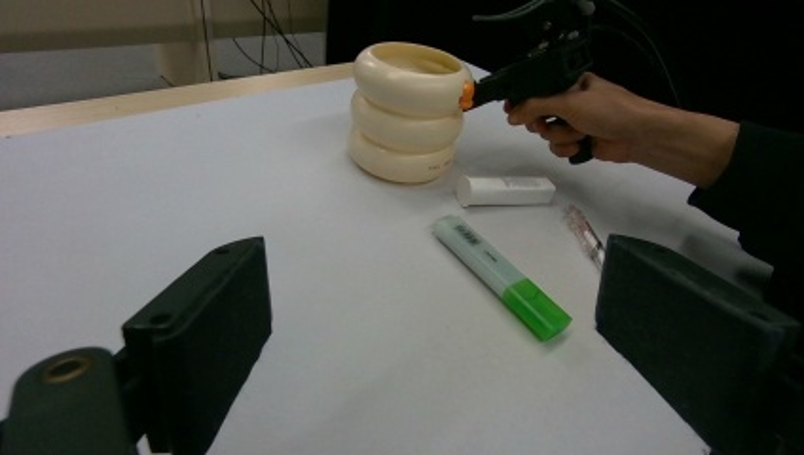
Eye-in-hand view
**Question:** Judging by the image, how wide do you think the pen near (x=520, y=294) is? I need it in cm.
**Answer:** 2.2 cm or so.

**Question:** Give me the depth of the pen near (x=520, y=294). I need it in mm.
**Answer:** I'd estimate 267 mm.

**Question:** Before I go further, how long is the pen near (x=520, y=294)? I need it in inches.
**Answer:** It measures roughly 4.6 in.

